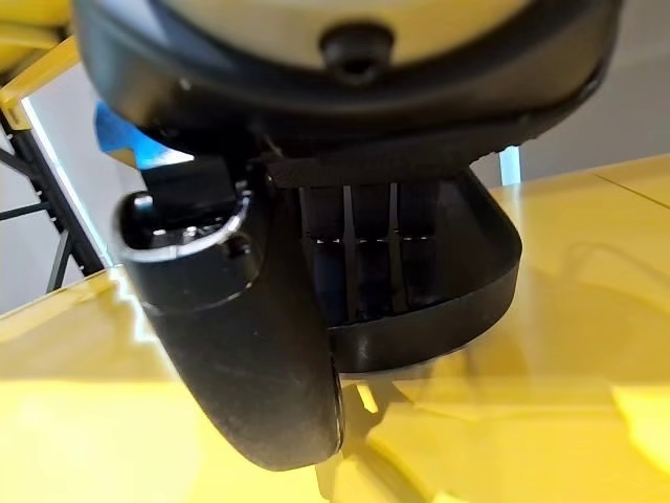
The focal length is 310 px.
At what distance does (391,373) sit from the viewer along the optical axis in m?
0.14

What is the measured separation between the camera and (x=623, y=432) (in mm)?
89

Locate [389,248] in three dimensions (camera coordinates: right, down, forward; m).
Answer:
(0.025, -0.006, 0.144)

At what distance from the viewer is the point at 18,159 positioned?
0.63 metres

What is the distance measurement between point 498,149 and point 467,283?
9.3 centimetres

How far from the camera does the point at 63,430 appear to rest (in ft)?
0.57

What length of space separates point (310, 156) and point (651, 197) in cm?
28.6

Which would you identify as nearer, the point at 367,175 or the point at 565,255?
the point at 367,175

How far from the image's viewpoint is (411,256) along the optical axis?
15.4 cm

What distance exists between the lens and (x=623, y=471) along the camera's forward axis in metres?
0.08

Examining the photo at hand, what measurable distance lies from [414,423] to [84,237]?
813 mm

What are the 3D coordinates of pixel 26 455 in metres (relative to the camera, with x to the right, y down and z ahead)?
(-0.161, 0.100, 0.160)

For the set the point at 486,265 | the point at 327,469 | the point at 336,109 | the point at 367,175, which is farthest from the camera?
the point at 486,265

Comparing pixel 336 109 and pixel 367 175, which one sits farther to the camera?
pixel 367 175

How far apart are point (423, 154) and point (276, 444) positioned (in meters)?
0.07

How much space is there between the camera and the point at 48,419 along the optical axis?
187 millimetres

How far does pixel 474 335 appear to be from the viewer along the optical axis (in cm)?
13.9

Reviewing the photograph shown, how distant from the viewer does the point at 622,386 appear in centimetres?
10.1

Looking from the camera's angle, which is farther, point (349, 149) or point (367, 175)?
point (367, 175)

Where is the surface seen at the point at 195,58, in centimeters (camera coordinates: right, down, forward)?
(-1.9, -2.7, 4.2)

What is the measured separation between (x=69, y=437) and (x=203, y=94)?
0.21 metres

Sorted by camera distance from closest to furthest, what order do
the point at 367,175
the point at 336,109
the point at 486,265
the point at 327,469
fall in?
the point at 336,109
the point at 367,175
the point at 327,469
the point at 486,265

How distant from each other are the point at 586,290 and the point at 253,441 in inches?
6.34
